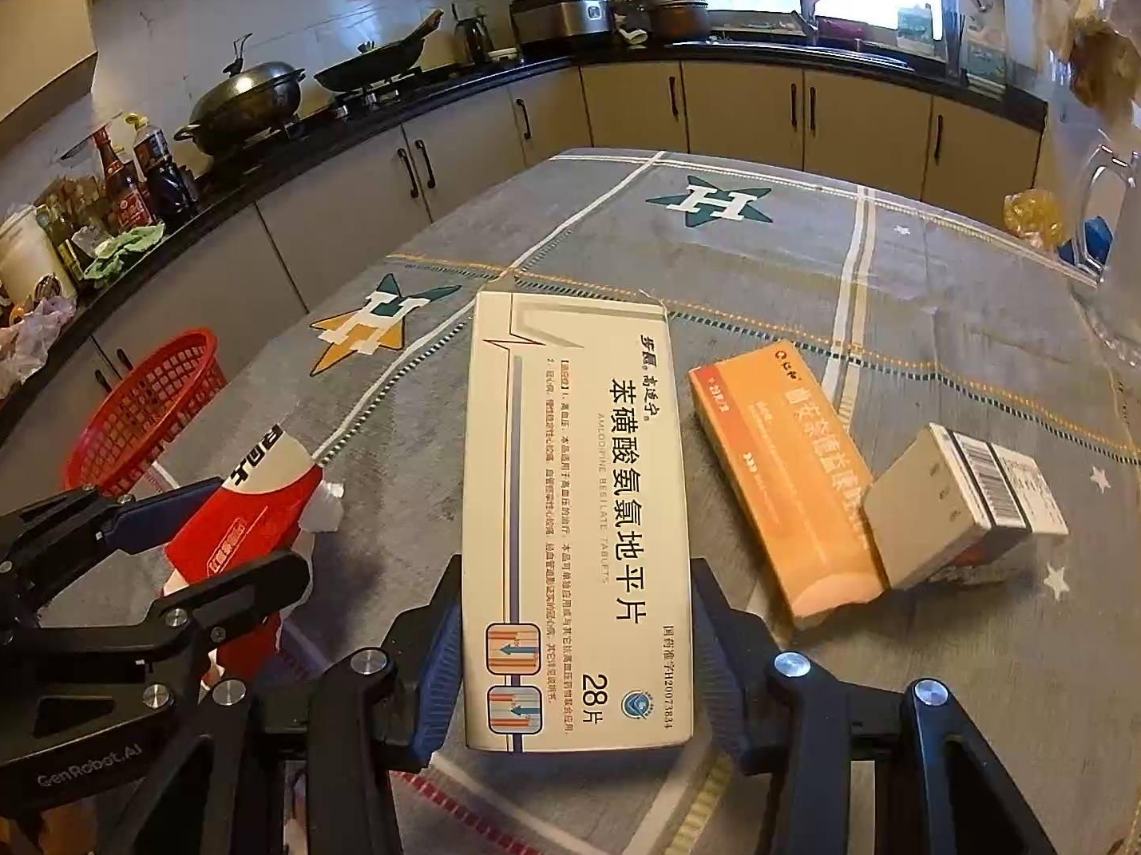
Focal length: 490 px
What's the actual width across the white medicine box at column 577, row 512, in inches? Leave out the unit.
2.0
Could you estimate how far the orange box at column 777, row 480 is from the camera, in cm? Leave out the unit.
14.9
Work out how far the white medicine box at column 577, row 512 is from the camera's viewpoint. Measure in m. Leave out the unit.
0.107
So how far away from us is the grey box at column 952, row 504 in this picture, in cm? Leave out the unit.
9.6
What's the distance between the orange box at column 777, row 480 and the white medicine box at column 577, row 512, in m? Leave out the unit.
0.077
